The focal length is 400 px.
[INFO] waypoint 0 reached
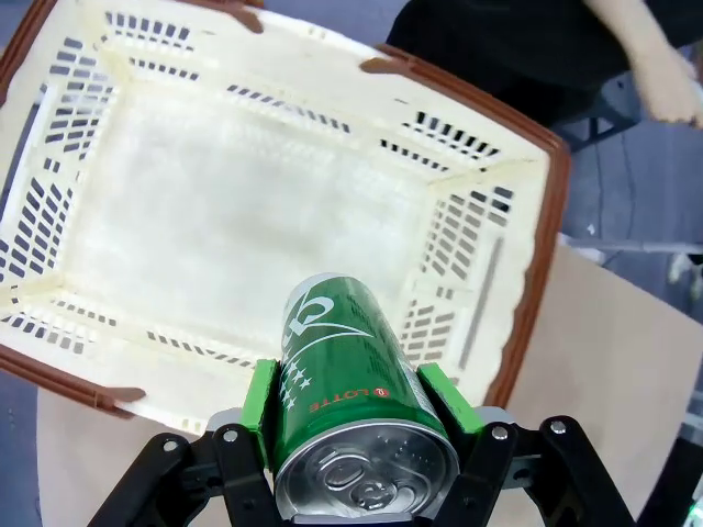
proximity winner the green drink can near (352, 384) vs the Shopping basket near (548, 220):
the green drink can
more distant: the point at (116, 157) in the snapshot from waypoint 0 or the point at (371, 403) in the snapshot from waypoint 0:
the point at (116, 157) in the snapshot from waypoint 0
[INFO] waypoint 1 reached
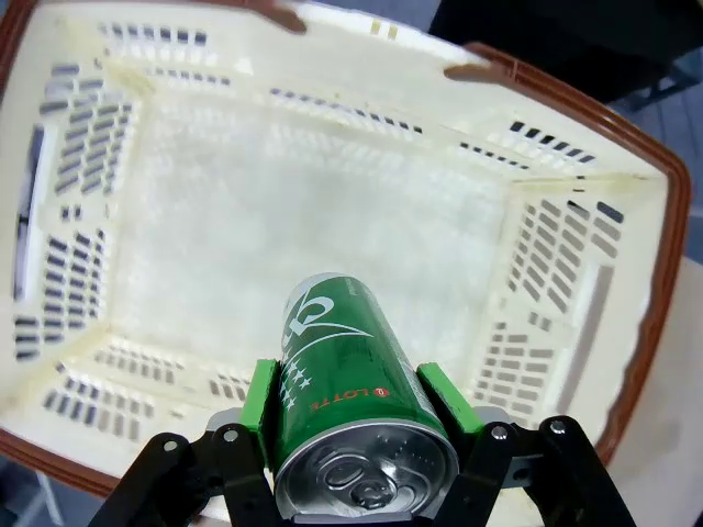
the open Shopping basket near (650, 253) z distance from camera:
7 in
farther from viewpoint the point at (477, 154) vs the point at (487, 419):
the point at (477, 154)
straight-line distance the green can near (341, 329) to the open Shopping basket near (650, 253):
7 in
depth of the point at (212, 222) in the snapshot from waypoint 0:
15 in
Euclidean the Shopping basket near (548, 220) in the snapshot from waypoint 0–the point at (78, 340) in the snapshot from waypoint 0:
14 in
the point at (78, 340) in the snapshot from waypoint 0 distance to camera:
9 in
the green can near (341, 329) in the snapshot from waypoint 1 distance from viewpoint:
6 in
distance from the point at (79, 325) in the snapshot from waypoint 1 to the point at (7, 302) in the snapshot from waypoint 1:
4 in
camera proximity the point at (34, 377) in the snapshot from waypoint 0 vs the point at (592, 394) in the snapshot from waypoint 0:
the point at (34, 377) in the snapshot from waypoint 0
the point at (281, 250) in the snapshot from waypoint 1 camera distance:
14 in
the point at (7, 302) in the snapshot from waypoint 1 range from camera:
7 in
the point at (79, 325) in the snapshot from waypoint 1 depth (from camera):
11 in
